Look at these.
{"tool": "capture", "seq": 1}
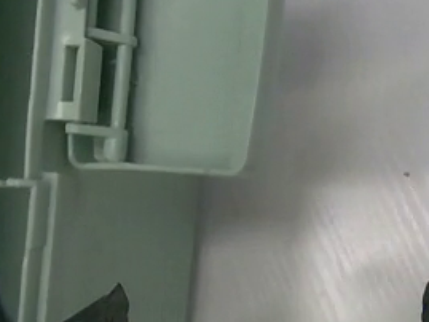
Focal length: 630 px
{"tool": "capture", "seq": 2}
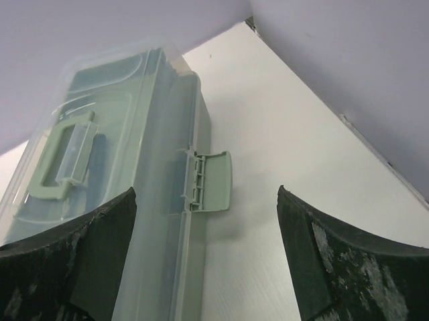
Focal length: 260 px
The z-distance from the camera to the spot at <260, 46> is sixty-two centimetres.
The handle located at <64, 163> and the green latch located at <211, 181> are eighteen centimetres apart.
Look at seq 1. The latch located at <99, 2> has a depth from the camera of eighteen centimetres.
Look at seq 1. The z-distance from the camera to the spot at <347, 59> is twenty-four centimetres.
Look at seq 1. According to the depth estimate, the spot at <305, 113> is twenty-five centimetres from the camera.
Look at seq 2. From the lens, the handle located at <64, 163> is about thirty-one centimetres away.
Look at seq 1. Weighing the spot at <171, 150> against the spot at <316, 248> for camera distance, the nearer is the spot at <171, 150>.
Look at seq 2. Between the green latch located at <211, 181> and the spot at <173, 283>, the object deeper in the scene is the green latch located at <211, 181>.
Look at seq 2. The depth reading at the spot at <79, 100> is thirty-nine centimetres.
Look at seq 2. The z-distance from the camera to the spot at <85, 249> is nine centimetres.
